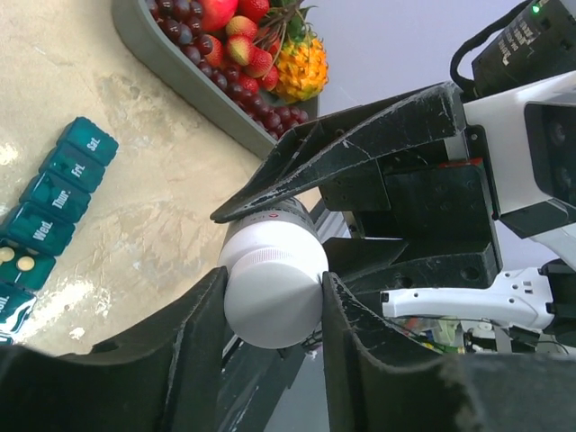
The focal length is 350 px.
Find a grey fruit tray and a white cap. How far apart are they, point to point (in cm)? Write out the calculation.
Grey fruit tray: at (140, 33), depth ≈ 33.4 cm
White cap: at (273, 301), depth ≈ 12.7 cm
Gap in the image plane ≈ 25.1 cm
Depth gap = 33.4 − 12.7 = 20.7 cm
Straight-line distance = √(gap in the image plane² + depth gap²) = √(25.1² + 20.7²) = 32.5 cm
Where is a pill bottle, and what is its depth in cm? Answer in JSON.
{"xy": [273, 256], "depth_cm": 12.9}
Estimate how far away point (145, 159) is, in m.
0.365
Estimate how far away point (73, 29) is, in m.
0.318
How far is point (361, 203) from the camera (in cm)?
21.0
